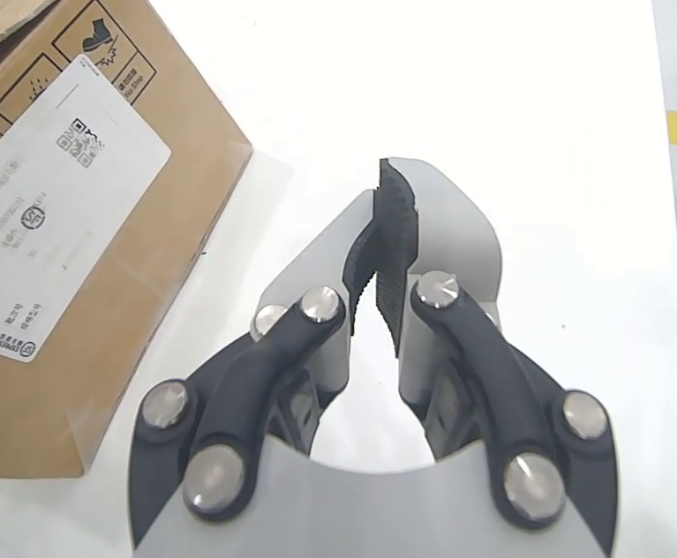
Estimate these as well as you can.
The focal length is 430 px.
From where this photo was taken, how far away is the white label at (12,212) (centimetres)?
19.5cm

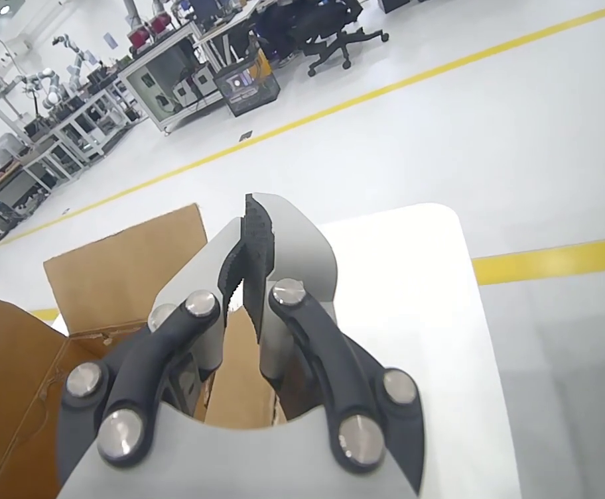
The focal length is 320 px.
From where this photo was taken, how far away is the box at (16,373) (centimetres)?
37.4cm

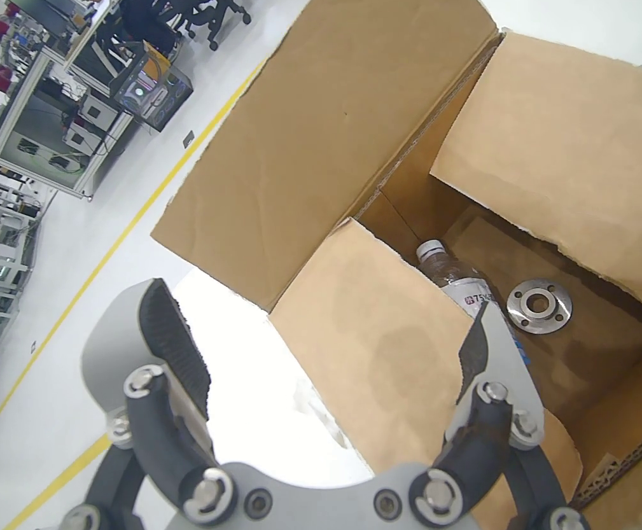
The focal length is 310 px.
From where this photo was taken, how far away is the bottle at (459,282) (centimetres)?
28.7cm

